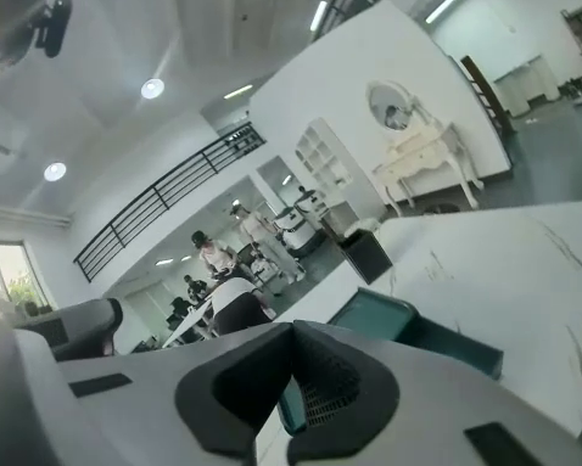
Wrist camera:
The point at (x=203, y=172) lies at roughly 4.18 m from the camera.
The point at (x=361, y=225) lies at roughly 1.88 m from the camera.
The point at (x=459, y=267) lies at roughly 0.28 m from the camera.
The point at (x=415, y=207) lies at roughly 2.16 m from the camera.
